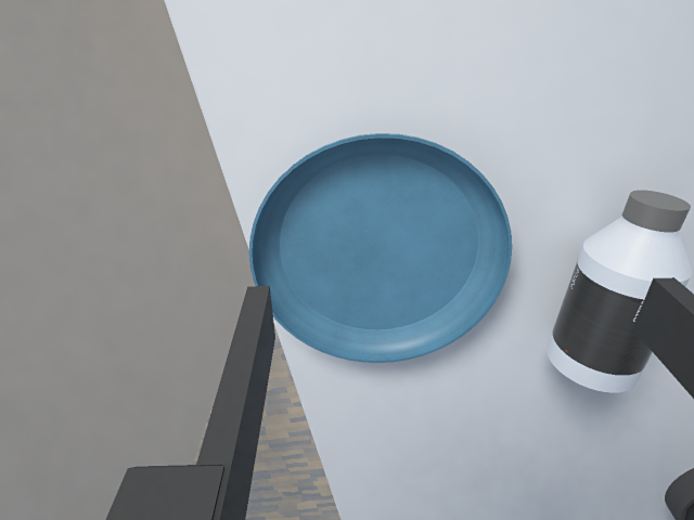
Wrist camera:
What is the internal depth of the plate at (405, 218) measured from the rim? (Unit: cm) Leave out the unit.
2

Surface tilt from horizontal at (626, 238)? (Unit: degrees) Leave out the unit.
67

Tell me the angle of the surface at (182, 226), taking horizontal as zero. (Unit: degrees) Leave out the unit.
90

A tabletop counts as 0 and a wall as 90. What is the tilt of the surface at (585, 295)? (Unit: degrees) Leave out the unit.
71

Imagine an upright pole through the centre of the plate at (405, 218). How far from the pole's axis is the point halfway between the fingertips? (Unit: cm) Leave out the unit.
7

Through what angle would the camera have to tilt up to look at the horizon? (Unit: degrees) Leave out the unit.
60

